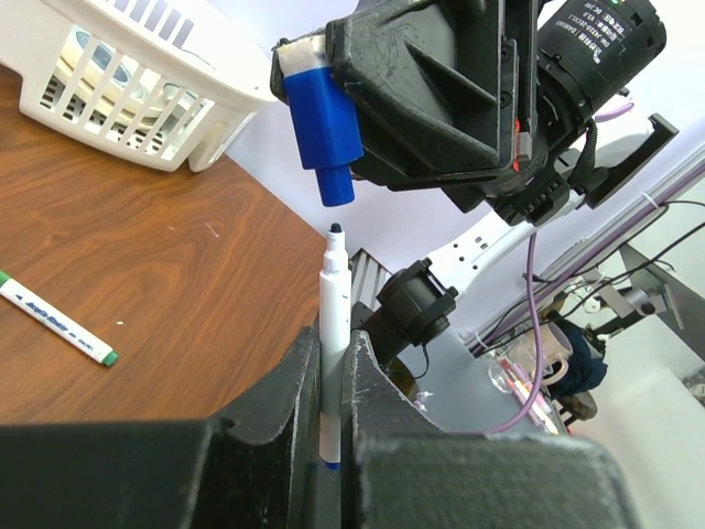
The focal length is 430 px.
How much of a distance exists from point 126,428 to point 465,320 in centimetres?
87.7

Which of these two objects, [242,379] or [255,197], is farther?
[255,197]

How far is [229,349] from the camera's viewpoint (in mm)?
423

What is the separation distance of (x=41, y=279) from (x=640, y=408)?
9.666 ft

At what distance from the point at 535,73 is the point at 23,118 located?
513 millimetres

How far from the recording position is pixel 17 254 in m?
0.337

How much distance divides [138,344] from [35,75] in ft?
0.954

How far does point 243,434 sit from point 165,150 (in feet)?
1.757

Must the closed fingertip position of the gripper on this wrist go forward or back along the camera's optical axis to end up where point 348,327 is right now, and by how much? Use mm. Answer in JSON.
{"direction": "back", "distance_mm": 22}

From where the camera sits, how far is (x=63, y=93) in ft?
1.407

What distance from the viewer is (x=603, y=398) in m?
2.630

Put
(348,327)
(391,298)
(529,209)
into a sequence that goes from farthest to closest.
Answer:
(391,298) > (529,209) > (348,327)

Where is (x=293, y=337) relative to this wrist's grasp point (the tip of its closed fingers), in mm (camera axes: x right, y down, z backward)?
(-70, 58, -362)

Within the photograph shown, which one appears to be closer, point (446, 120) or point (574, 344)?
point (446, 120)

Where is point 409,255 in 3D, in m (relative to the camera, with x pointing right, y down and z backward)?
(0.098, -0.026, -0.848)

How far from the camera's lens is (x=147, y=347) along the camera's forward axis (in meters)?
0.360

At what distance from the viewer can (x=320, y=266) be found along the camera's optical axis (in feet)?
2.255

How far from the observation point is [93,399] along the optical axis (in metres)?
0.299

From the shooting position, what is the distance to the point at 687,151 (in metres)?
0.699

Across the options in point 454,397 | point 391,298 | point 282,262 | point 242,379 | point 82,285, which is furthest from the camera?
point 454,397

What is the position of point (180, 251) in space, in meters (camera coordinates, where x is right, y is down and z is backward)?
(-0.199, -0.018, -0.475)

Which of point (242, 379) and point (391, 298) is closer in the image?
point (242, 379)

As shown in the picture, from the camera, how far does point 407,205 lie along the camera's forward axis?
80.3 cm

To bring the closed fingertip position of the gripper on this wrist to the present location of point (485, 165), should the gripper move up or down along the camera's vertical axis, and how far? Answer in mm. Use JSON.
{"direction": "up", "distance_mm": 60}

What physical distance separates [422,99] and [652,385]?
117.28 inches

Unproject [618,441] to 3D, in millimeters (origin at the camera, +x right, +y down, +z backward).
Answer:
(1493, 998, -2449)

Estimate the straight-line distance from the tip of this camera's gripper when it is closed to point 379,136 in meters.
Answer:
0.069
